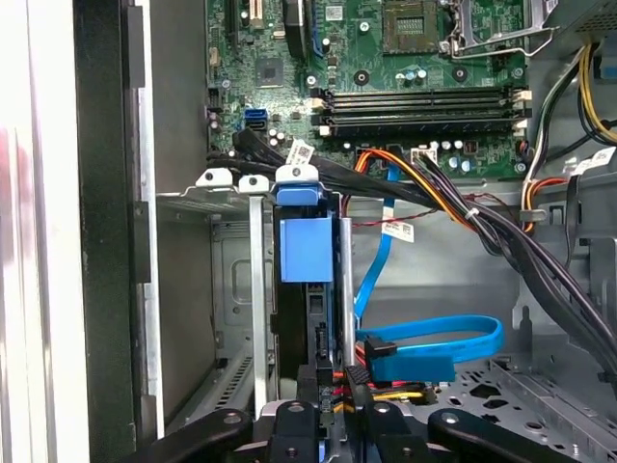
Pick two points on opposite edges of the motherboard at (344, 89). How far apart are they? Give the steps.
True span ≈ 23.7 cm
Opposite edges: (208, 89), (525, 89)
Apparent span = 525 - 208 = 317 px
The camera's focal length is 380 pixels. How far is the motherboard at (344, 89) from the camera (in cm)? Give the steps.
Depth = focal length × true span / apparent span = 380 × 23.7 / 317 = 28.4 cm
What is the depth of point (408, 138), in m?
0.286
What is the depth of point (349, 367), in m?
0.156
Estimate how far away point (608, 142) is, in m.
0.256
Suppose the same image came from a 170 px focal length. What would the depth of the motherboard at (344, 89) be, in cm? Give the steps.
Depth = focal length × true span / apparent span = 170 × 23.7 / 317 = 12.7 cm
